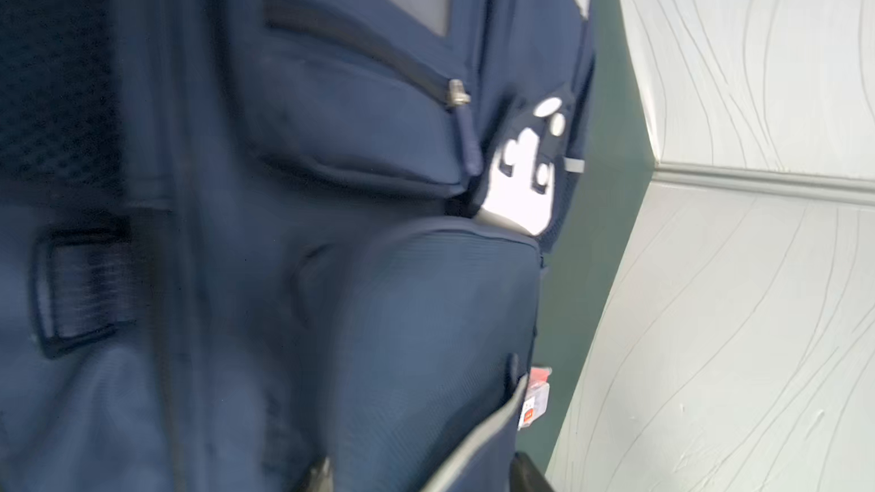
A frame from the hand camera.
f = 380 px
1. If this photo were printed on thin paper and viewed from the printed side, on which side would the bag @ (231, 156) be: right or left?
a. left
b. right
a
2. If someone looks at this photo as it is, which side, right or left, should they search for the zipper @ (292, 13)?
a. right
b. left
b
